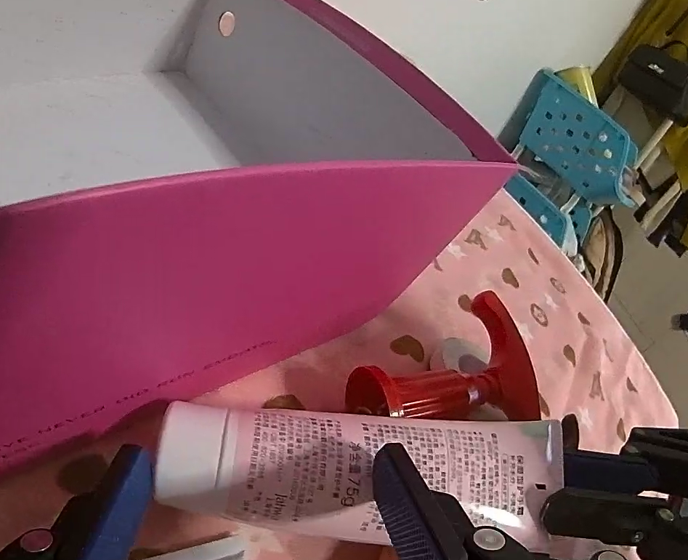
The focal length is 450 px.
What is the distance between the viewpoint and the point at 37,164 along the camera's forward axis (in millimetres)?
179

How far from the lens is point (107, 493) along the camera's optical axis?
3.08 inches

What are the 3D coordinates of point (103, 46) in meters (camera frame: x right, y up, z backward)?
(-0.149, 0.163, -0.237)

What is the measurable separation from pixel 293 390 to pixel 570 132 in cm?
82.9

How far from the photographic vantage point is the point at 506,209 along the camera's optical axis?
437 mm

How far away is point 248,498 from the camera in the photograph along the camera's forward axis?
10.9 cm

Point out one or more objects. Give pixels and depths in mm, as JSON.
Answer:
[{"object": "pink box", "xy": [117, 335], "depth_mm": 82}, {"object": "pink tube", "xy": [306, 466], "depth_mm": 117}]

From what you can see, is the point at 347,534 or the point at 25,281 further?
the point at 347,534

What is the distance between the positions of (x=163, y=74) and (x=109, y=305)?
0.278m

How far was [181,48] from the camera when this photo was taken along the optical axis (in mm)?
281

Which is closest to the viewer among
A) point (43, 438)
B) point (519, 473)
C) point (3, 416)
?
point (3, 416)

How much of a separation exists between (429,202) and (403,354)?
10.5 cm

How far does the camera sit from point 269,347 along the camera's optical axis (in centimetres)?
15.2

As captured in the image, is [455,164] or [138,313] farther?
[455,164]

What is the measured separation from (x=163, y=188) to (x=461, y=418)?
0.157 metres

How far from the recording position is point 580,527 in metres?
0.123

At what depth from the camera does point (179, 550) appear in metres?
0.113

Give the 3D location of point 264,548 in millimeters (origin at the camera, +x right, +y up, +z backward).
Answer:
(-24, -88, -127)
